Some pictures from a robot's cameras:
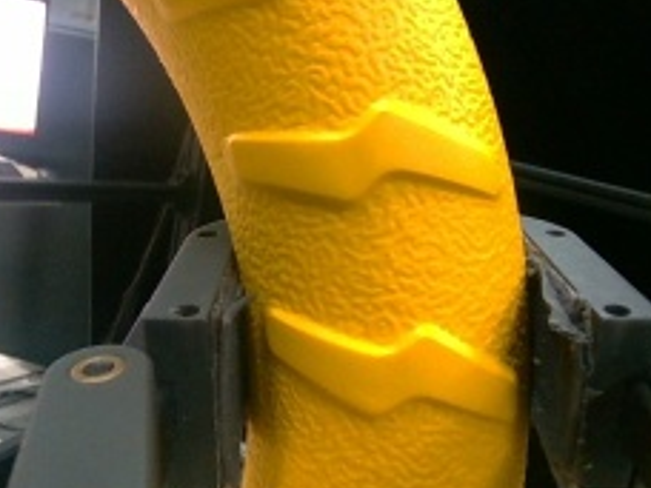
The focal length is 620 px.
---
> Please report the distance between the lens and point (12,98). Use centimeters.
approximately 165.8 centimeters
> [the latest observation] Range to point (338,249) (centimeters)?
approximately 8.3 centimeters
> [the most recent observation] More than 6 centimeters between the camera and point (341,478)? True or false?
true
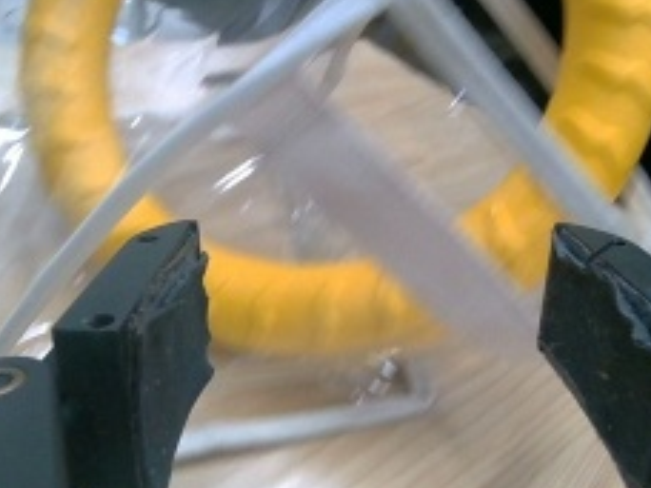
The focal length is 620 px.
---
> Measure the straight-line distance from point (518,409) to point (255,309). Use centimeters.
approximately 15.7 centimeters
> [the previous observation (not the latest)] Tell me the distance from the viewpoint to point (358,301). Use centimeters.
approximately 8.3 centimeters
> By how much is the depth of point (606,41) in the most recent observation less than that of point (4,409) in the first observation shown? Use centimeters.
155.4 centimeters
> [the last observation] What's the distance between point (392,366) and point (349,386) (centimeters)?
approximately 2.9 centimeters
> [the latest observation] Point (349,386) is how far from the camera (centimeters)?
approximately 28.6 centimeters
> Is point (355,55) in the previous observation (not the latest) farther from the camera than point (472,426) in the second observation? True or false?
false
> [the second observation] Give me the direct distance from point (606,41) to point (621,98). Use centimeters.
approximately 2.4 centimeters
